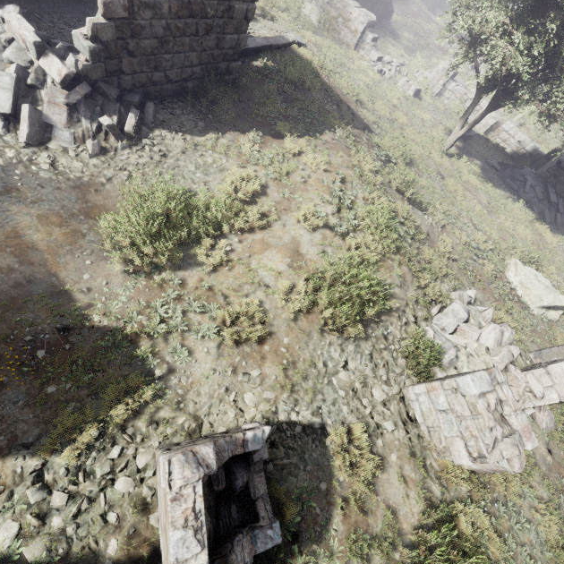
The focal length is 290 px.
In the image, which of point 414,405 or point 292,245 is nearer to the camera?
point 414,405

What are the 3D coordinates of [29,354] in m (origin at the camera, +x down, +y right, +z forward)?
(1.07, -3.74, 4.26)

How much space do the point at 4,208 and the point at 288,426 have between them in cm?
643

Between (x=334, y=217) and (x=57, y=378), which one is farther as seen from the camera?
(x=334, y=217)

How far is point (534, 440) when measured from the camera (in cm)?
493

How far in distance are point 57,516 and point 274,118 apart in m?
10.7

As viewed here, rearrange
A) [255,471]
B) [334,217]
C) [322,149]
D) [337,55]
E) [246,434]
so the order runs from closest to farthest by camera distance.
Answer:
[246,434], [255,471], [334,217], [322,149], [337,55]

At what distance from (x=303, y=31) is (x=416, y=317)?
1705cm

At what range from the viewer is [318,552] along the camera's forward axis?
3.89 m

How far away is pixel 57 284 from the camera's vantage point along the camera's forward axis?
4.92 metres

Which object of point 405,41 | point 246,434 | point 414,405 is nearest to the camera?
point 246,434

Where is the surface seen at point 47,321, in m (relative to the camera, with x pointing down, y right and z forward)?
(0.62, -3.65, 4.48)

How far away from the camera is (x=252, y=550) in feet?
10.8

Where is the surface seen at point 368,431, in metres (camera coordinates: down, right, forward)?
(2.67, 1.55, 5.11)

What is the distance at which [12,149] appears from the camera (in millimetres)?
5990

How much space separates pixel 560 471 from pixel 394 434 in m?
4.39

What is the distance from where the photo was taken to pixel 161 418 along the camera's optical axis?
14.1ft

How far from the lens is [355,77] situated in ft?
56.5

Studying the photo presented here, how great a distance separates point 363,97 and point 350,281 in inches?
524

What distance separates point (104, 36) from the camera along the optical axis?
6.40 metres

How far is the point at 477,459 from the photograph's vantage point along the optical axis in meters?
4.59

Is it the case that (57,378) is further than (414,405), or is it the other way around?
(414,405)

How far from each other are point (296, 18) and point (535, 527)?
2336 centimetres
